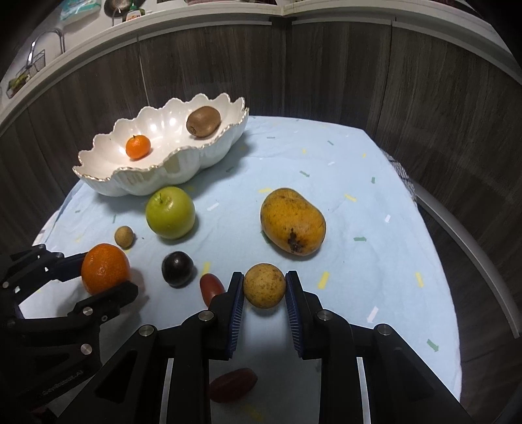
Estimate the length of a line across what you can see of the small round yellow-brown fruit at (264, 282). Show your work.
Real size ≈ 2.7 cm
Opposite edges: (264, 263), (264, 309)
Apparent size = 309 − 263 = 46 px
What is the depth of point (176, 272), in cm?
13.8
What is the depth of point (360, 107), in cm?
36.5
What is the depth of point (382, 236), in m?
0.174
